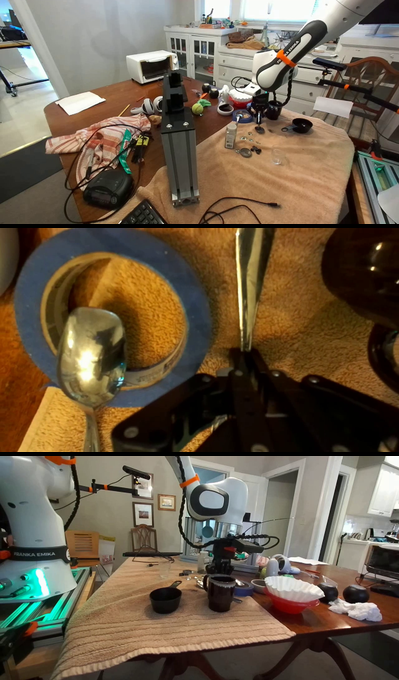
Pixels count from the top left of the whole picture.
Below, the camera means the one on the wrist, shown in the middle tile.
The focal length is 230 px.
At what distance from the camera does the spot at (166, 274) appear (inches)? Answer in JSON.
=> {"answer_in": 4.8}
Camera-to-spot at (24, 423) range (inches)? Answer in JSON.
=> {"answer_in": 7.1}
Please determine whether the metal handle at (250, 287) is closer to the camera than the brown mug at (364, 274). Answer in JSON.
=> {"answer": false}
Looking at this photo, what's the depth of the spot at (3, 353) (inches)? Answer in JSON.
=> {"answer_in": 6.2}
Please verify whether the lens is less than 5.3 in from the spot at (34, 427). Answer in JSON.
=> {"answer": false}
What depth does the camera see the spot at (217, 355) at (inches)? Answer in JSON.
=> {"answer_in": 6.7}
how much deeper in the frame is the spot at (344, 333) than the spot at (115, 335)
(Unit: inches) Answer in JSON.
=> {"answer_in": 1.5}
